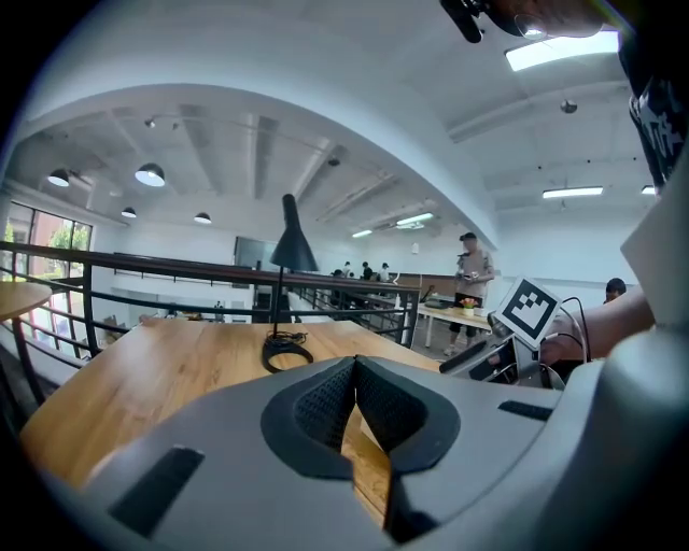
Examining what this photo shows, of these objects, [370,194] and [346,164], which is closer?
[346,164]

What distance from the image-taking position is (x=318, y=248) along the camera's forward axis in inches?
249.05

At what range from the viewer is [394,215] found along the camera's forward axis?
5098mm

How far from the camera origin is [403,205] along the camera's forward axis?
4.613m

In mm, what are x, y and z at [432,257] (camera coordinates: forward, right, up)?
(4916, 2624, 605)

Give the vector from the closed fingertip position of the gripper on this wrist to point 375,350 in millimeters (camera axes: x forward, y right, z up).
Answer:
(486, 89, -229)

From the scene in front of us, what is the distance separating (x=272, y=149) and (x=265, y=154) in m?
0.320

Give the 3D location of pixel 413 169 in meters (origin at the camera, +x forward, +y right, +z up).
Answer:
(1.448, 0.654, 1.096)

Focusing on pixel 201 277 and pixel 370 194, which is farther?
pixel 370 194

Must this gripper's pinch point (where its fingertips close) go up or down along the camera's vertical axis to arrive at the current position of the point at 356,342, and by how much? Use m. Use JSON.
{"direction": "down", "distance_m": 0.222}

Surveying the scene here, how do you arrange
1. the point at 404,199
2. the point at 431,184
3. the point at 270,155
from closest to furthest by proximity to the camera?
the point at 431,184 < the point at 270,155 < the point at 404,199

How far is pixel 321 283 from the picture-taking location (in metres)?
1.019

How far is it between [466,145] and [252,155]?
4518 millimetres

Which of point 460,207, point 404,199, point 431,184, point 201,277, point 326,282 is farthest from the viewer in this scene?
point 404,199

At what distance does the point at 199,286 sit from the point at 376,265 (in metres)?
6.723

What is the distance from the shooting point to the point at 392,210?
16.664 ft

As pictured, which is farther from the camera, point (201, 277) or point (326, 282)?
point (326, 282)

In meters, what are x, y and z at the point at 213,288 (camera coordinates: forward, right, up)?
(5.084, -5.026, -0.455)

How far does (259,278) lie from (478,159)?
3983mm

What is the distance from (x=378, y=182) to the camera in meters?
3.690

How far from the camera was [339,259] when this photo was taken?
7.085m

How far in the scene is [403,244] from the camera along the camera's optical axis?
18.588 feet

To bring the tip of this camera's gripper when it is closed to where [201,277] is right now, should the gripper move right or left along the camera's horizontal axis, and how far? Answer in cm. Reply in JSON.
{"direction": "left", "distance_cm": 76.1}

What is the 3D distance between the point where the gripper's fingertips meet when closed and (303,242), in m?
0.400

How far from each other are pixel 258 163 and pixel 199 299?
5.055 meters

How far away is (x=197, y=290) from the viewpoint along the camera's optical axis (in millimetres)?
4730

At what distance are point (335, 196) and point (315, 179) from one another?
38.02 inches
